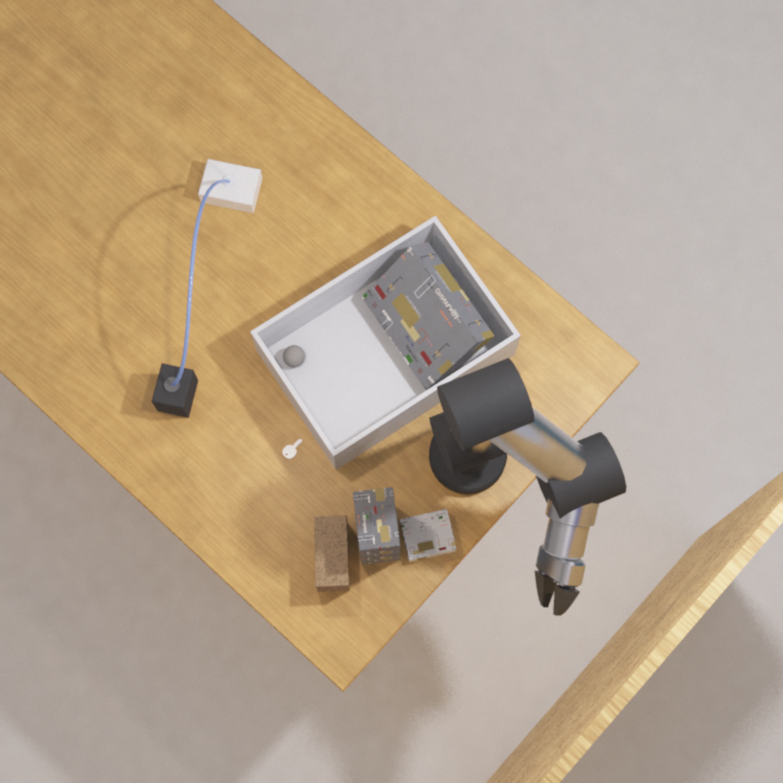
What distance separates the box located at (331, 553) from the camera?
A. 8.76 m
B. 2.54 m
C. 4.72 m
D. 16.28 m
B. 2.54 m
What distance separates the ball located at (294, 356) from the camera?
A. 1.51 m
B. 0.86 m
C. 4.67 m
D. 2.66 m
D. 2.66 m
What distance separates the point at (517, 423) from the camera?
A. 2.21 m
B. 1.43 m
A. 2.21 m
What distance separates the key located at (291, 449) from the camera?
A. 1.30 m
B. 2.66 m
B. 2.66 m
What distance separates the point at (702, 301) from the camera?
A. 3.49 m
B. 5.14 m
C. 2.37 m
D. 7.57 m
A. 3.49 m
